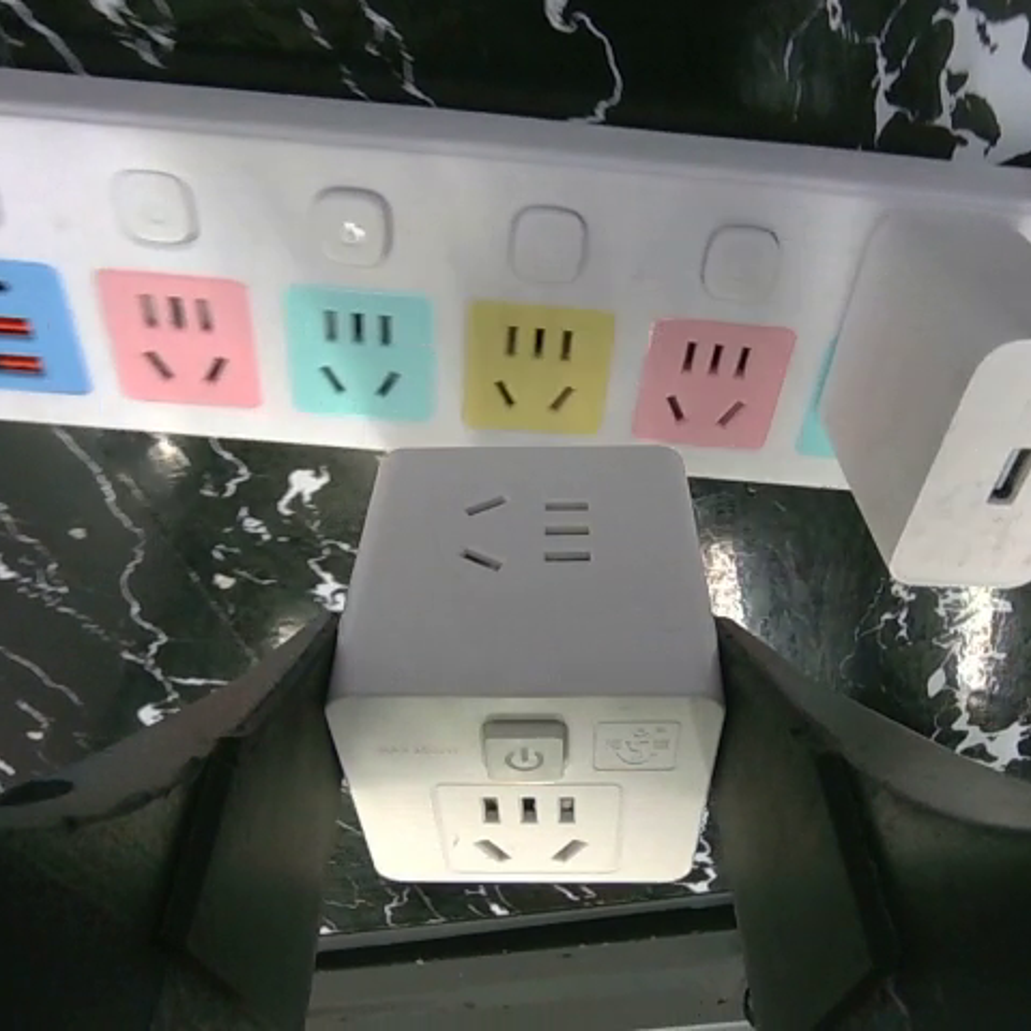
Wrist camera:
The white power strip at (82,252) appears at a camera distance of 183 millimeters.
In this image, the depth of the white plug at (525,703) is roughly 121 millimeters.
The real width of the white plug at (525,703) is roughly 56 millimeters.
